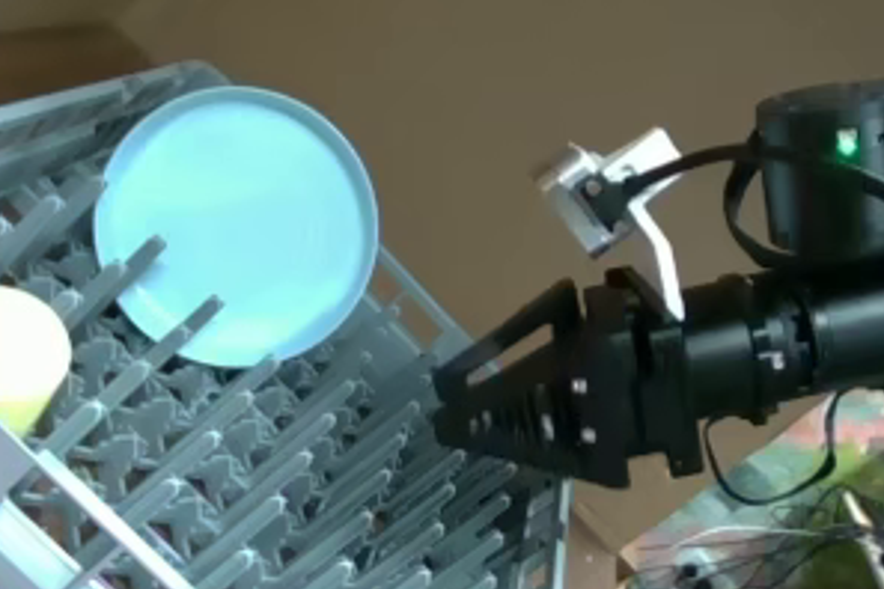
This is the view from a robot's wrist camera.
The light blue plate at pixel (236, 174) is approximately 18.4 cm in width.
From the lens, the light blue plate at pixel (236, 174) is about 65.9 cm away.
